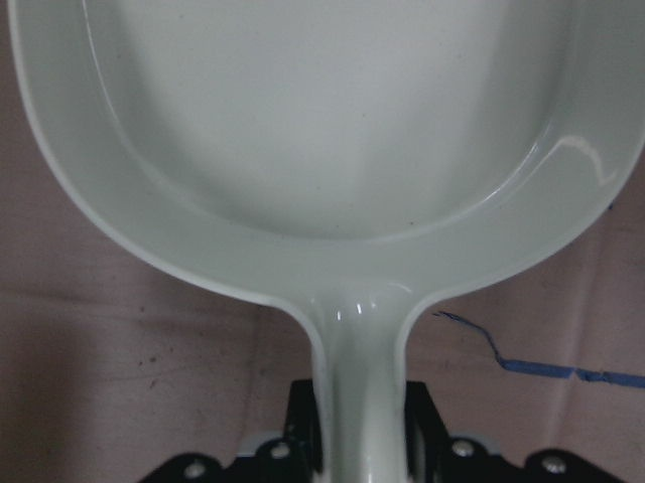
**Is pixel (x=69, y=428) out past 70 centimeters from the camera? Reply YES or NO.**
NO

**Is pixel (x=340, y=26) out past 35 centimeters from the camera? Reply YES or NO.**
NO

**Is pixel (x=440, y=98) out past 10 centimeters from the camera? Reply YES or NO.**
YES

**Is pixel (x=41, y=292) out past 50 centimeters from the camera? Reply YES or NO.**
NO

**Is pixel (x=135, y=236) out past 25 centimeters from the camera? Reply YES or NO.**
NO

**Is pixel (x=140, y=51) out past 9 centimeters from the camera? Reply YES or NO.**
YES

